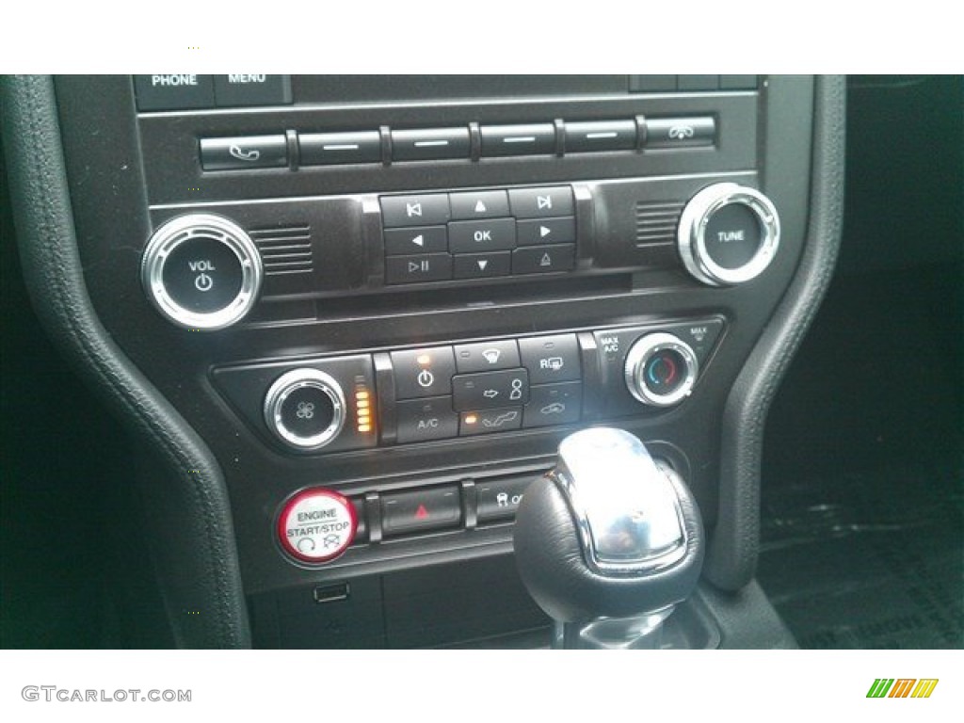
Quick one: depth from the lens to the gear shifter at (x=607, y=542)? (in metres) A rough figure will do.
0.50
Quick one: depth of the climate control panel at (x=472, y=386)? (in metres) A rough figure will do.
0.57
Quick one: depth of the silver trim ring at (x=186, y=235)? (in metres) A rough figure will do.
0.53
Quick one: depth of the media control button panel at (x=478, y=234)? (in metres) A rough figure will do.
0.56
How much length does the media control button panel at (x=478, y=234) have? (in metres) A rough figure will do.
0.07
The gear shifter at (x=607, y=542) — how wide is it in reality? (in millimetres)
66
